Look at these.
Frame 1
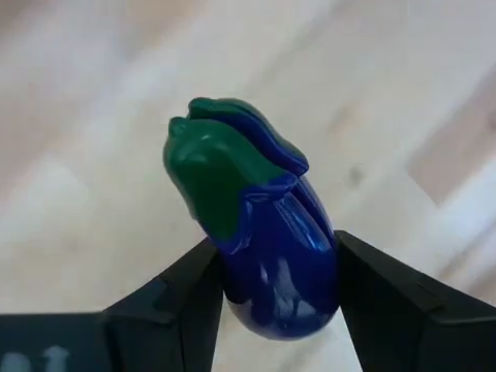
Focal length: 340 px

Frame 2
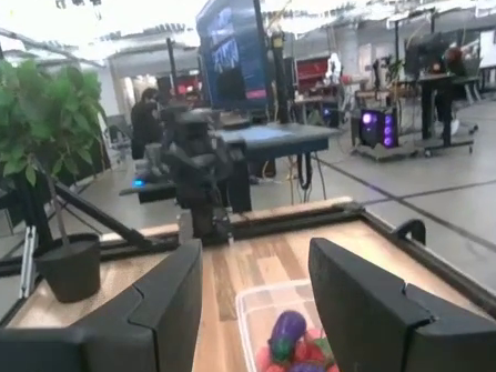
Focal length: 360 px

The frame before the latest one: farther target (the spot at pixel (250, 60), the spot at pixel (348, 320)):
the spot at pixel (250, 60)
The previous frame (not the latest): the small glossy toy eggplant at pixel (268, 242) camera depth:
3 in
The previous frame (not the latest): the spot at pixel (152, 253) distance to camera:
7 in
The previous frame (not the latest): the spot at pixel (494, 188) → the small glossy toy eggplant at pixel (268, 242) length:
8 in
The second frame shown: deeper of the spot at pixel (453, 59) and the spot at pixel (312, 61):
the spot at pixel (312, 61)
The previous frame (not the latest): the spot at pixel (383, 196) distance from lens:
8 in
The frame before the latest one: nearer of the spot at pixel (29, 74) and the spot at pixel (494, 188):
the spot at pixel (29, 74)
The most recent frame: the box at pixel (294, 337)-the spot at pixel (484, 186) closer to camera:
the box at pixel (294, 337)
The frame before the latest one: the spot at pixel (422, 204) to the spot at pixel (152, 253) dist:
6 in
